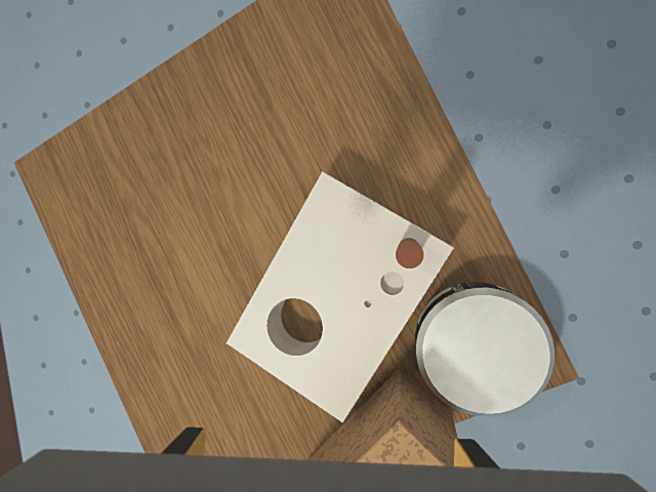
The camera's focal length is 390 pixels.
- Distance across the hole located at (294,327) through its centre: 4 cm
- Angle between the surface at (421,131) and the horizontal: 0°
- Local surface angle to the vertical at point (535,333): 90°
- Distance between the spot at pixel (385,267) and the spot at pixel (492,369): 9 cm
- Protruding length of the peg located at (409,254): 6 cm
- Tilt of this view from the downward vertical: 12°
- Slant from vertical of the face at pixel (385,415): 0°
